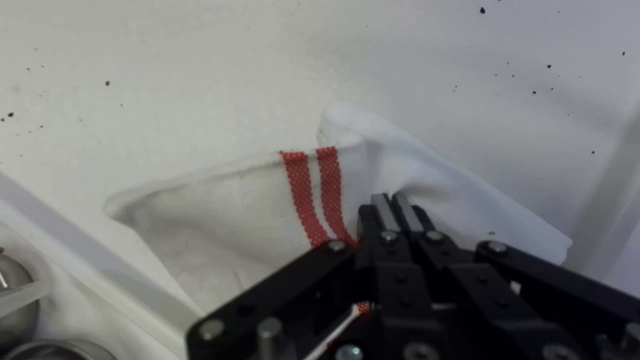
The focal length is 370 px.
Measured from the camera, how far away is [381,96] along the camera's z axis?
253mm

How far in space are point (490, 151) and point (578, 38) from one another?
95 mm

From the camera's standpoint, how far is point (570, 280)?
106 mm

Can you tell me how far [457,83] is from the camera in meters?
0.247

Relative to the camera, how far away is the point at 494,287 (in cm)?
9.6

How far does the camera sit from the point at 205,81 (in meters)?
0.270

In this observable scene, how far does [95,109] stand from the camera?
10.97 inches

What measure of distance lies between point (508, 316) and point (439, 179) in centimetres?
9.0

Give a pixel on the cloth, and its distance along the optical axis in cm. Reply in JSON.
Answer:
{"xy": [240, 214], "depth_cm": 17.5}

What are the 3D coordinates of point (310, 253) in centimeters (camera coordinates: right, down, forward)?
(-0.3, 2.3, 11.7)

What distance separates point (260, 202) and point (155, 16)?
20.1cm

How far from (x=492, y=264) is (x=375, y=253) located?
37 millimetres

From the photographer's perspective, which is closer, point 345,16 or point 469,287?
point 469,287

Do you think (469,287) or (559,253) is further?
(559,253)

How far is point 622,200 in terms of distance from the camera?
0.226 m

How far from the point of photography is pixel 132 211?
17.8 cm

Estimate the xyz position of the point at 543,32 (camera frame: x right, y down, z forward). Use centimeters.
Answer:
(14.8, -9.9, 24.4)

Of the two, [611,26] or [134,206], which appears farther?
[611,26]
